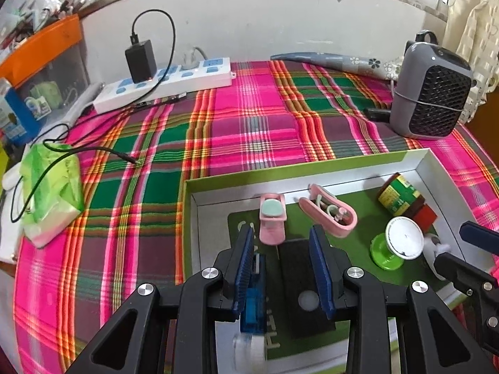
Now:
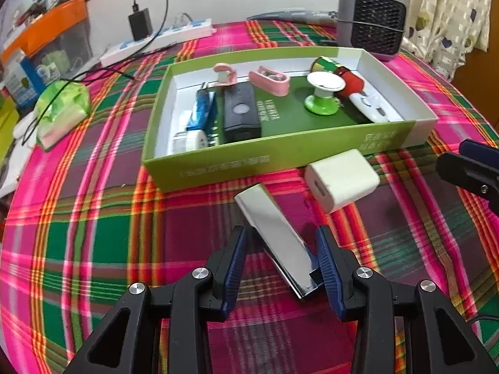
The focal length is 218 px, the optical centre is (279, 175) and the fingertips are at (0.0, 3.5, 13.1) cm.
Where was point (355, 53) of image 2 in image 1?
[419, 154]
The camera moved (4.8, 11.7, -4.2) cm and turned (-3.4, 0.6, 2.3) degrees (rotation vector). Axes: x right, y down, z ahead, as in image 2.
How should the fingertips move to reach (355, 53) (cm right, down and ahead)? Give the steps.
In image 1: (419, 154)
Lens distortion: too large to triangulate
Depth by eye ~ 23.7 cm
Right of the camera ~ 9.7 cm
Down from the camera ~ -15.7 cm
From the fingertips = (right, down, depth) - fingertips = (9.7, -15.7, 23.7) - (0.0, 3.5, 13.1) = (9.7, -19.2, 10.6) cm
If I closed now, would that point be between the fingertips? no
